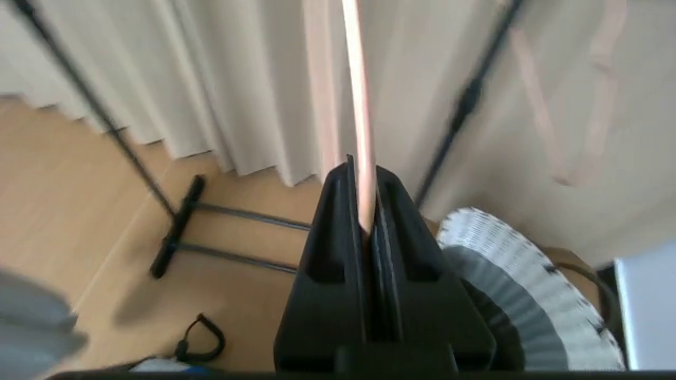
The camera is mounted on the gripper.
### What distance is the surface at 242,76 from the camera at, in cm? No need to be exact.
93 cm.

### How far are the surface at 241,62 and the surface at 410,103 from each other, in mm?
452 mm.

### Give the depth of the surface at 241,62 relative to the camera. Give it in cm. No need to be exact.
89 cm.

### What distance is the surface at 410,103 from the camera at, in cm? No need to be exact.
89 cm.

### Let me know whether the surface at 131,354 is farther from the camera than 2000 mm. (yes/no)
No.

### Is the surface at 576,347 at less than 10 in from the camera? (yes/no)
No.

